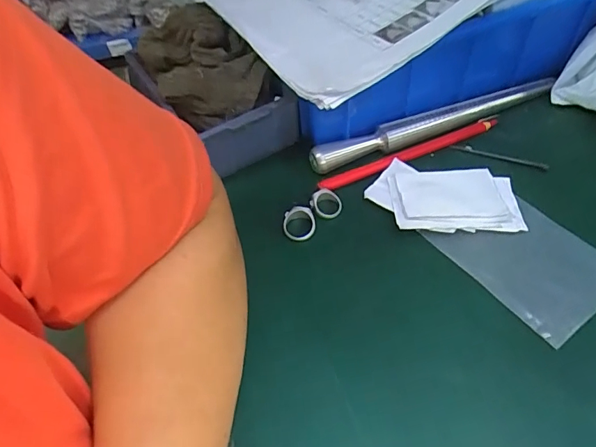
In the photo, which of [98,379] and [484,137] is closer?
[98,379]

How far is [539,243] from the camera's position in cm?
30.9

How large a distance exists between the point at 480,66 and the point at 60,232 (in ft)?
1.129

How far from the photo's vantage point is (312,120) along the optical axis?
0.365 metres

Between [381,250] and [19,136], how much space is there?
0.755 ft

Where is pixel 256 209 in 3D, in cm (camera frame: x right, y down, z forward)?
(-3.2, -1.0, 35.0)

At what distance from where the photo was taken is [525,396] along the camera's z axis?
0.816 feet

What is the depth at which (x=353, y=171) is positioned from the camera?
0.355 metres

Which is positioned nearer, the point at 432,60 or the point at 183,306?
the point at 183,306

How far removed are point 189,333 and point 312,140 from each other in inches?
7.98

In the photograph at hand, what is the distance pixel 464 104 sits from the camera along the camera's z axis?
0.382 m

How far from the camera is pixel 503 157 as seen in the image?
35.6 centimetres

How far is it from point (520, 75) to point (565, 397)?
28.2 cm

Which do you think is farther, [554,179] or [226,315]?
[554,179]

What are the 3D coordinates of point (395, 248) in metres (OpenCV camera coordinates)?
(0.067, 0.017, 0.312)

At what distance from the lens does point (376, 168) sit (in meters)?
0.359

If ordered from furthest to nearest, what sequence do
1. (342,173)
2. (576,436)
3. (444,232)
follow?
(342,173) → (444,232) → (576,436)

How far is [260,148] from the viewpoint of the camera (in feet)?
1.203

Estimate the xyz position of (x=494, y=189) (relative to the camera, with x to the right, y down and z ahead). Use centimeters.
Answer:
(14.6, -2.5, 33.6)

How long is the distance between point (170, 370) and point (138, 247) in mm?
59

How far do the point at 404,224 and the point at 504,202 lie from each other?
7.8cm

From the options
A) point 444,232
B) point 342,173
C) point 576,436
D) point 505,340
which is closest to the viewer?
point 576,436

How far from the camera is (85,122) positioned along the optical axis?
0.553 feet
